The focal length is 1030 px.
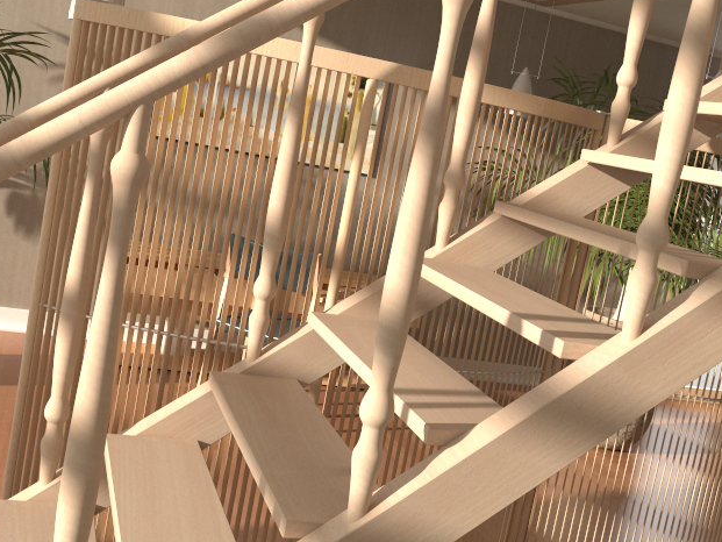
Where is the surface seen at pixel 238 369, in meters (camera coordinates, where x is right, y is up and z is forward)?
(-0.29, -0.23, 2.50)

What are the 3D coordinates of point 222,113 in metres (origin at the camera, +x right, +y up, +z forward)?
(-0.78, 0.89, 5.93)

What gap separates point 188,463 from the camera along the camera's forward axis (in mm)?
2313

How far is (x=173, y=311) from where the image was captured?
2.66 meters

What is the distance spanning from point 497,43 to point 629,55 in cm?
378

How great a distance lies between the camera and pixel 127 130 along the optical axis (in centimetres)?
142

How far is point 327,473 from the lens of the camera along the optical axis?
1.89m

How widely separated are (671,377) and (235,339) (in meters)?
4.66

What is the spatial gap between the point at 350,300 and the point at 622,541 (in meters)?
2.24

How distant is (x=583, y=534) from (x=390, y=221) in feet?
6.97

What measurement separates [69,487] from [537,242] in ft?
4.86

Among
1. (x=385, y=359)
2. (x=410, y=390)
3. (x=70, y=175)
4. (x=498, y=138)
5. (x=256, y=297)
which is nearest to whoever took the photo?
(x=385, y=359)

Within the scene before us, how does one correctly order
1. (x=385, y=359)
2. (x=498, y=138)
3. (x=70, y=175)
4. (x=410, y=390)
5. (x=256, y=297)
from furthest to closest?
(x=498, y=138), (x=70, y=175), (x=256, y=297), (x=410, y=390), (x=385, y=359)

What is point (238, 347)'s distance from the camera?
105 inches

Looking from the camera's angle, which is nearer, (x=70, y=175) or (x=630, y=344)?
(x=630, y=344)

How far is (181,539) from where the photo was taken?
1.92 metres

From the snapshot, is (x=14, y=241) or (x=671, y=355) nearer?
(x=671, y=355)

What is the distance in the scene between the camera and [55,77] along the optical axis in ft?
18.6

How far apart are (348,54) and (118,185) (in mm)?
1258

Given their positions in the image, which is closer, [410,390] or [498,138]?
[410,390]

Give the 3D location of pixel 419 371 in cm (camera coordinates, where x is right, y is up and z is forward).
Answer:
(12, -20, 207)

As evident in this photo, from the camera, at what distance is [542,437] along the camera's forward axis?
1.66 meters

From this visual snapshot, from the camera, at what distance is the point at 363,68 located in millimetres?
2586
